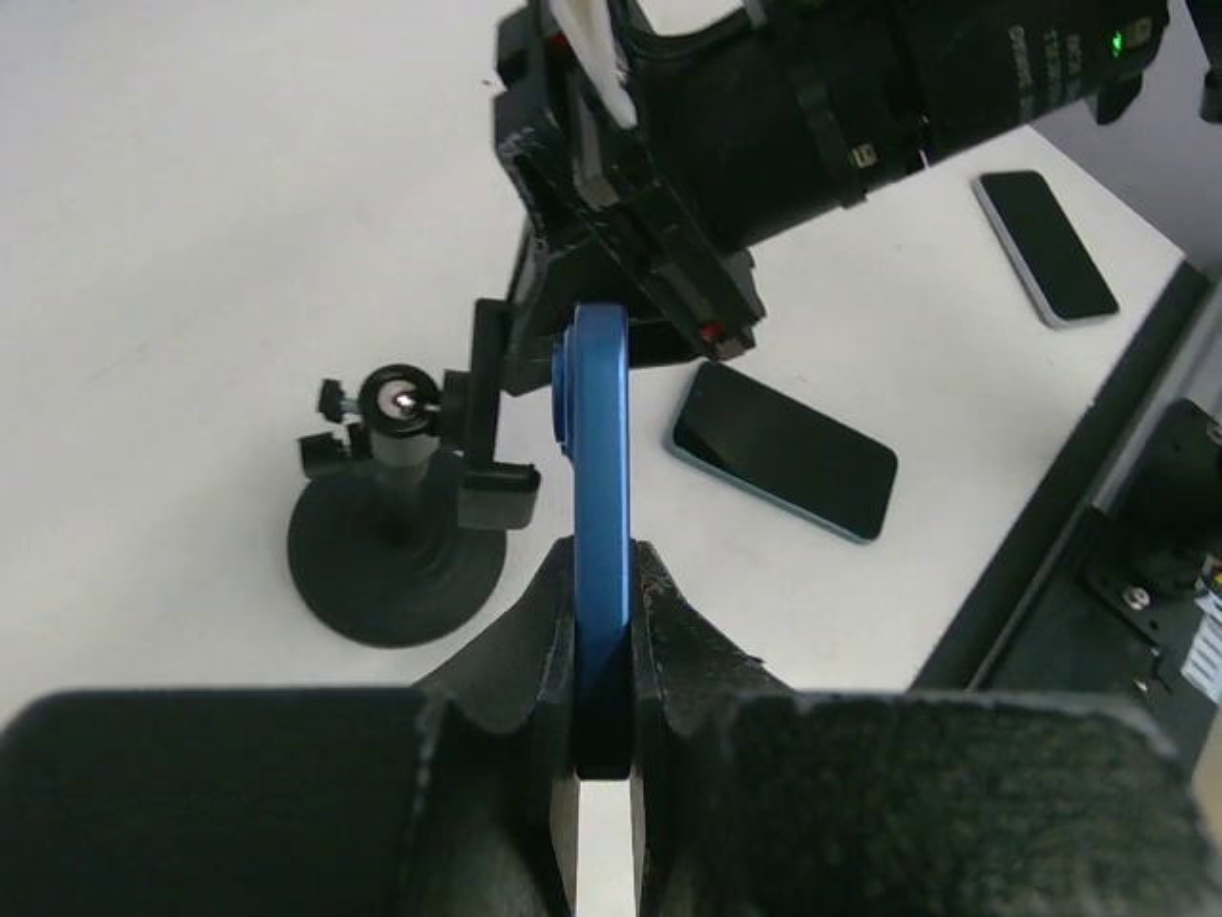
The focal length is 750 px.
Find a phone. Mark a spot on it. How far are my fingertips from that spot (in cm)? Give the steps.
Where the fingertips would meet: at (606, 557), depth ~ 14.9 cm
Phone: at (739, 430), depth ~ 46.4 cm
Ahead = object depth - fingertip depth = 46.4 - 14.9 = 31.5 cm
Right of the fingertips ~ 7.9 cm
Down from the fingertips ~ -4.2 cm
Distance = sqrt(ahead**2 + right**2 + down**2) = sqrt(31.5**2 + 7.9**2 + (-4.2)**2) = 32.7 cm
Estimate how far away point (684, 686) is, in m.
0.077
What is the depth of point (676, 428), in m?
0.454
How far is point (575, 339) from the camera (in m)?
0.108
